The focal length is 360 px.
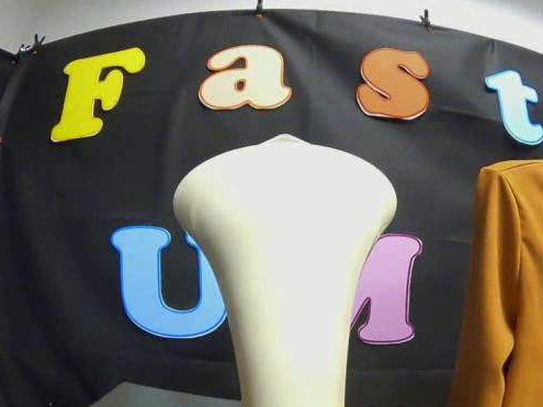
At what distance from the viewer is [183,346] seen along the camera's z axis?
79.7cm

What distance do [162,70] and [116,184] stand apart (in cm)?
38.5

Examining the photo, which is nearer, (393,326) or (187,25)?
(393,326)

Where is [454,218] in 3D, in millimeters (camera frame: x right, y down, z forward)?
(450, 28, 809)

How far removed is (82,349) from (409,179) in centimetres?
99.9

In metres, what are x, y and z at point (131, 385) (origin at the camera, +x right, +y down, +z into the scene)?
(-0.232, 0.316, 0.467)

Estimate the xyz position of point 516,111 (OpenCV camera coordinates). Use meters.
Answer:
(0.707, -0.358, 0.865)

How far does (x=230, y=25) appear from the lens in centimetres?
94.4

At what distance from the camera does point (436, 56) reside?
910mm

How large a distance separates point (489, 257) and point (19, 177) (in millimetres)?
1140

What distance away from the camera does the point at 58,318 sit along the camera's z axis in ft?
2.69

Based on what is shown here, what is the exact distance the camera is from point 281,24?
0.94 m

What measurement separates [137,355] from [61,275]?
0.32 meters

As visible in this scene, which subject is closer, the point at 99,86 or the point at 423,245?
the point at 423,245

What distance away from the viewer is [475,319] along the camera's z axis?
31.6cm

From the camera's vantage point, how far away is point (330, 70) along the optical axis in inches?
35.94

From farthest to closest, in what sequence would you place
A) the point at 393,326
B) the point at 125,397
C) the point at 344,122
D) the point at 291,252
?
1. the point at 344,122
2. the point at 393,326
3. the point at 125,397
4. the point at 291,252

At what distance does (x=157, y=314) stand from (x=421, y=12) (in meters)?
1.31

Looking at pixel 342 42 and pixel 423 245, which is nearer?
pixel 423 245

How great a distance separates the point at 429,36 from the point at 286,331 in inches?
45.38

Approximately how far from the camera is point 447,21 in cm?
95.3

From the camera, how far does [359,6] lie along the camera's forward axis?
97.0 centimetres

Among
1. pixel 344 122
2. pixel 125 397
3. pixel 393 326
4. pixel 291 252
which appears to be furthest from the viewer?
pixel 344 122
